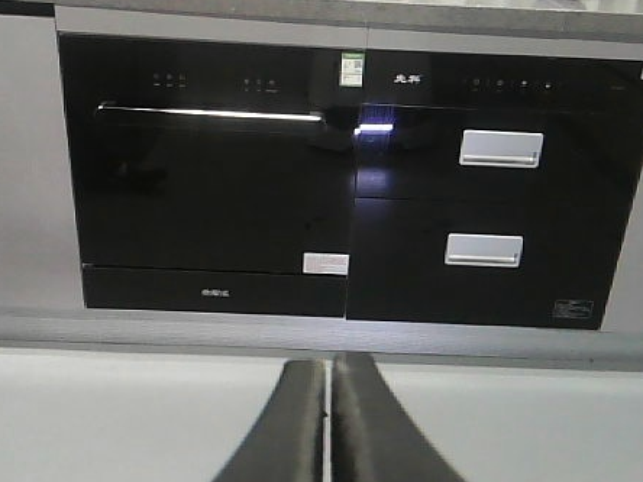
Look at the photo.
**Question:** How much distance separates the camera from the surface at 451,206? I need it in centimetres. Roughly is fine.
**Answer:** 154 cm.

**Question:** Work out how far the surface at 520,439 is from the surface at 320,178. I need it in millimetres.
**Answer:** 675 mm.

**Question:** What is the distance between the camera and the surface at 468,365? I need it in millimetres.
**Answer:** 1710 mm.

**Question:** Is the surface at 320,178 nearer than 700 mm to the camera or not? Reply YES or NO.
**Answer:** NO.

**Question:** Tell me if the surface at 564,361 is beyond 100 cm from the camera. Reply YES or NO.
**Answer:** YES.

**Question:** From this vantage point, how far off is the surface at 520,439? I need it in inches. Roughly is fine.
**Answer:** 59 in.

